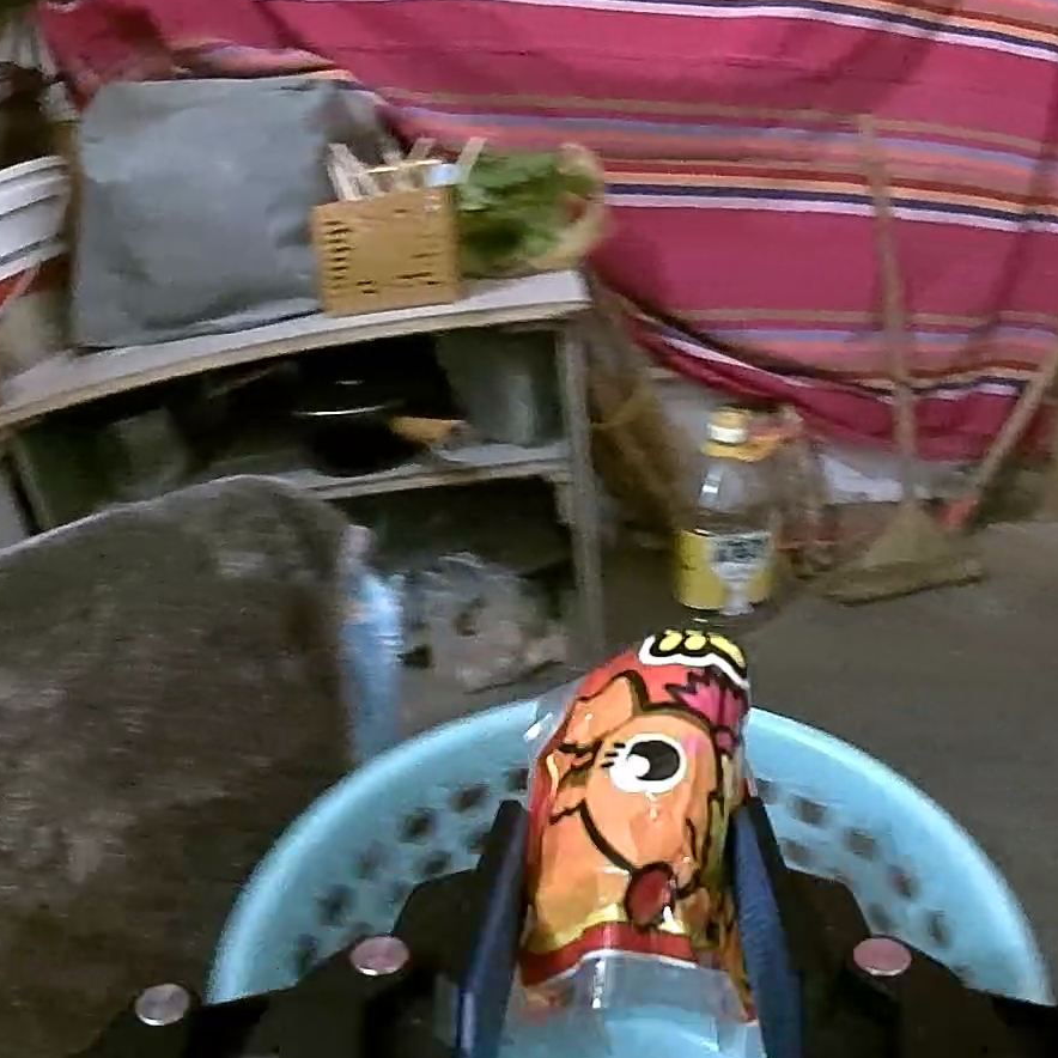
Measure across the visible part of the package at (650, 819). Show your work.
Real size ~ 3.1 cm
Edge pixels: (531, 819), (728, 820)
Size in the image = sqrt((728 - 531)**2 + (820 - 819)**2) = 197 px
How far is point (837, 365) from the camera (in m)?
1.18
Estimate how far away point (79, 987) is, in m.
0.18
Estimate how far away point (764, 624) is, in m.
1.16
